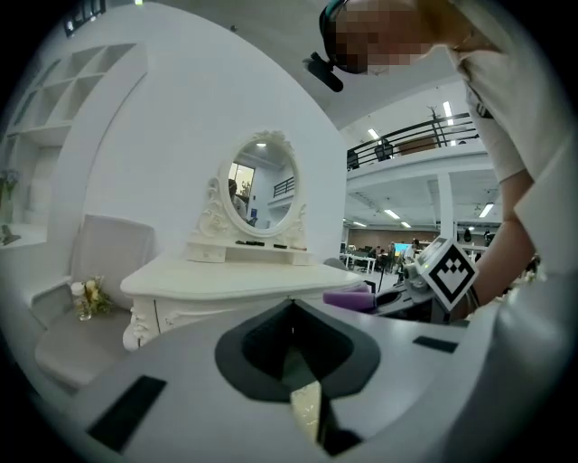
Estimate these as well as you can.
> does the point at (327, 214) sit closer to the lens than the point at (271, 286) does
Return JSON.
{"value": false}
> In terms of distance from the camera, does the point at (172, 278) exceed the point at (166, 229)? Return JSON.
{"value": false}
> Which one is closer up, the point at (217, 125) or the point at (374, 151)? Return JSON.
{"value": "point at (217, 125)"}
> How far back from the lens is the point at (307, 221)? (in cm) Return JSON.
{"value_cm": 95.0}
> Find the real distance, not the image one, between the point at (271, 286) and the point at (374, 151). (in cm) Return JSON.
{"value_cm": 385.9}
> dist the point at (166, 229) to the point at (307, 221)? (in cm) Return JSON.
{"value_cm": 84.3}
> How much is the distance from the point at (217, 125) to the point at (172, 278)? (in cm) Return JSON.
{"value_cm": 81.0}
